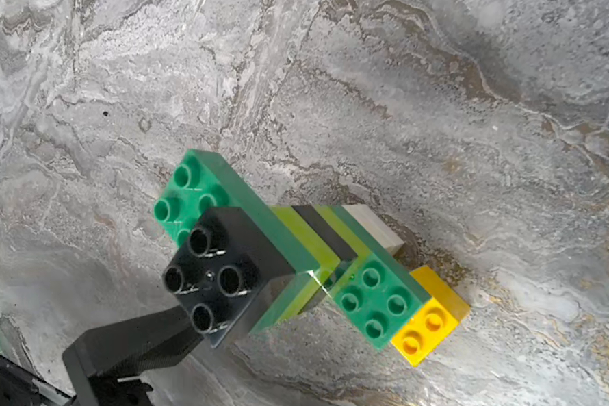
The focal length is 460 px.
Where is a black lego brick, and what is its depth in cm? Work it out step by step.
Position in the image: (228, 272)
Edges: (185, 310), (265, 235)
Span in pixels = √((265 - 185)² + (310 - 235)²) = 110 px
Physical span ≈ 3.5 cm
Depth = focal length · physical span / span in pixels = 460 · 3.5 / 110 = 14.6 cm
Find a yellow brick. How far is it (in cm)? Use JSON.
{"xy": [438, 318], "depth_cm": 21.1}
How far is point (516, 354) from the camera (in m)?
0.24
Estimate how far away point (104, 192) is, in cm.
40.3
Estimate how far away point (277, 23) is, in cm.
30.6
